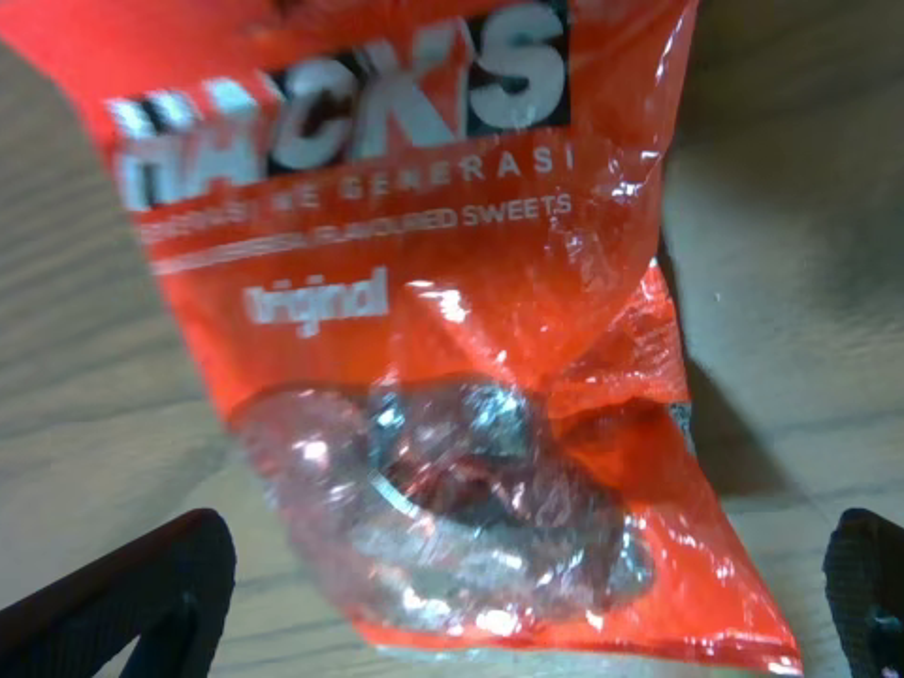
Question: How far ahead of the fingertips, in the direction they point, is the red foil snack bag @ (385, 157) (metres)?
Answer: About 0.021 m.

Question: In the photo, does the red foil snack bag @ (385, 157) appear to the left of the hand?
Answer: yes

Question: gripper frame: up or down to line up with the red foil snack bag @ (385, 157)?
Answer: Up.

